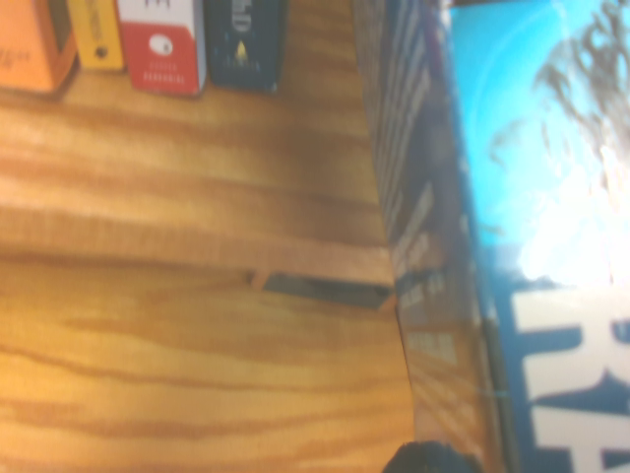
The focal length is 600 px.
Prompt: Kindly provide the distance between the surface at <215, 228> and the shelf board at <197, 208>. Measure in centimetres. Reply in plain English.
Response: The straight-line distance between the surface at <215, 228> and the shelf board at <197, 208> is 0.9 centimetres.

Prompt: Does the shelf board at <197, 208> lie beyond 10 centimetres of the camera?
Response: Yep.

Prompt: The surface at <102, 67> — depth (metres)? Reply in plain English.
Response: The distance between the lens and the surface at <102, 67> is 0.194 metres.

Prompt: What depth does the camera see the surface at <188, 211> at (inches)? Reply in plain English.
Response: From the viewpoint of this photo, the surface at <188, 211> is 7.2 inches away.

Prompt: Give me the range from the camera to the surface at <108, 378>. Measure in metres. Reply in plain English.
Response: From the viewpoint of this photo, the surface at <108, 378> is 0.414 metres away.

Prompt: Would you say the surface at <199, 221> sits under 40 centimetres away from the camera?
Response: Yep.

